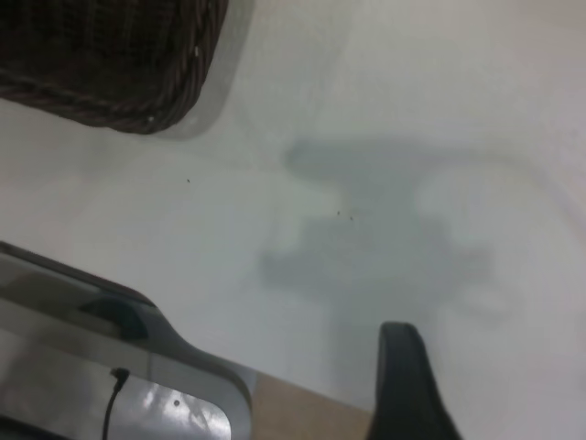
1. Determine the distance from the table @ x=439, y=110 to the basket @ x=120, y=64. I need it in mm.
213 mm.
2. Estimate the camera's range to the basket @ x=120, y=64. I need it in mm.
362 mm.
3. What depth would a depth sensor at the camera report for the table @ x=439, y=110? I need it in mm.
379 mm.
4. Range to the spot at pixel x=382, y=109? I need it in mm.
378 mm.
